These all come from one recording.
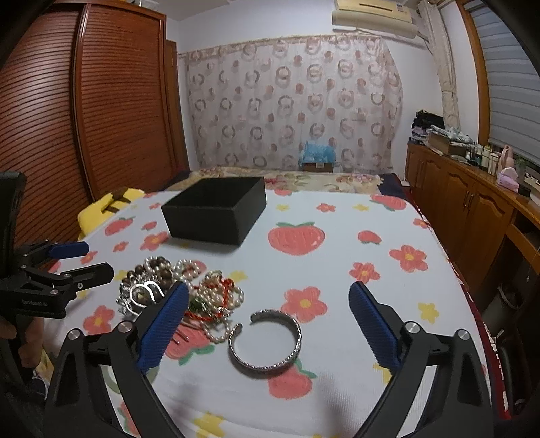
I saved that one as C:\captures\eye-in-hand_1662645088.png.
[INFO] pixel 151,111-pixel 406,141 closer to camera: Pixel 151,111.
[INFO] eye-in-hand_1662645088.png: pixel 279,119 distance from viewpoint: 1.94 m.
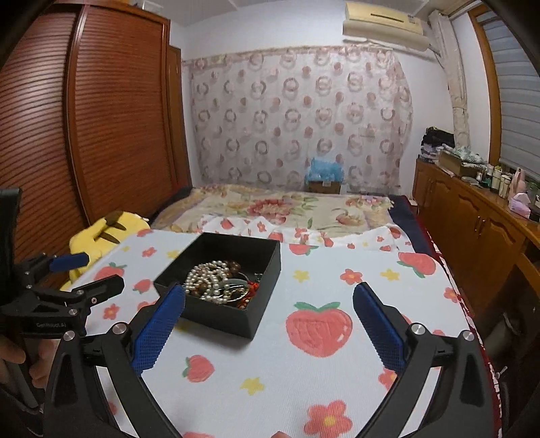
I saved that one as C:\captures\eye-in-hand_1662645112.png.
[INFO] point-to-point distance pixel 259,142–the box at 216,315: 2.05 m.
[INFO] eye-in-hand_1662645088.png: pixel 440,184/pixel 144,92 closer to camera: Pixel 144,92.
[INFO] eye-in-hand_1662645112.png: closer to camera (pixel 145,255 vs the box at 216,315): The box at 216,315.
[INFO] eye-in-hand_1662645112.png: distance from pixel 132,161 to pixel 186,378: 1.12 m.
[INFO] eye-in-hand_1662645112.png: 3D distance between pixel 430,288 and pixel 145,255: 0.52 m.
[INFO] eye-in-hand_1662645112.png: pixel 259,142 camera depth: 2.01 m.
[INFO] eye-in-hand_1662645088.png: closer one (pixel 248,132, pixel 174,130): Pixel 174,130.
